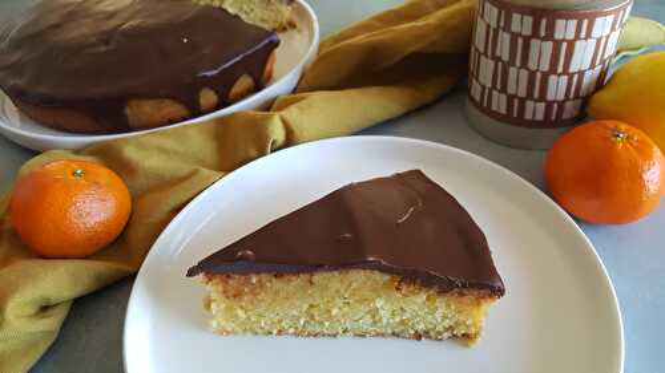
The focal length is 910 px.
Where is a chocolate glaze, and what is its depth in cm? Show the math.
Location: (371, 236)
Edges: (188, 271), (483, 234)
Apparent size = √((483 − 188)² + (271 − 234)²) = 297 px
True size ≈ 11.8 cm
Distance from the camera = focal length × true size / apparent size = 910 × 11.8 / 297 = 36.2 cm
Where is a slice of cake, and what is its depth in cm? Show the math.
Location: (358, 268)
Edges: (188, 274), (488, 255)
Apparent size = √((488 − 188)² + (274 − 255)²) = 301 px
True size ≈ 12.0 cm
Distance from the camera = focal length × true size / apparent size = 910 × 12.0 / 301 = 36.3 cm
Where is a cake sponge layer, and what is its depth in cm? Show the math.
Location: (342, 307)
Edges: (206, 299), (486, 309)
Apparent size = √((486 − 206)² + (309 − 299)²) = 280 px
True size ≈ 11.2 cm
Distance from the camera = focal length × true size / apparent size = 910 × 11.2 / 280 = 36.4 cm
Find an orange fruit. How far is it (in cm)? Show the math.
Location: (69, 209)
Edges: (9, 215), (131, 201)
Apparent size = √((131 − 9)² + (215 − 201)²) = 123 px
True size ≈ 5.1 cm
Distance from the camera = focal length × true size / apparent size = 910 × 5.1 / 123 = 37.7 cm
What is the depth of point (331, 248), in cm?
35.6
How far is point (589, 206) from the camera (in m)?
0.393
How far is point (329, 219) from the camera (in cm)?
36.7
